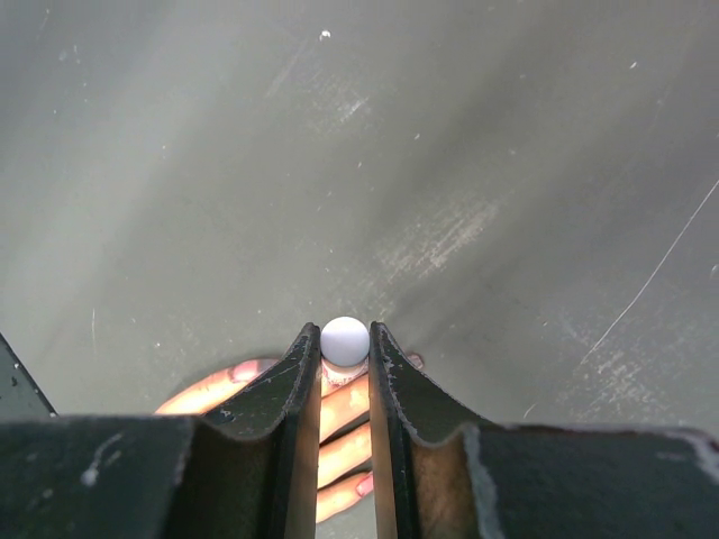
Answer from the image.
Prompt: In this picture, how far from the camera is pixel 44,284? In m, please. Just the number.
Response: 0.276

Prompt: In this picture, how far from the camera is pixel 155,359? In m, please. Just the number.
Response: 0.249

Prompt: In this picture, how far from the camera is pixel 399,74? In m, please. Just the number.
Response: 0.185

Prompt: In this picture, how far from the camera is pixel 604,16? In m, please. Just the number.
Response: 0.157

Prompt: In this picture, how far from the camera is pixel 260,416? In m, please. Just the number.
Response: 0.076

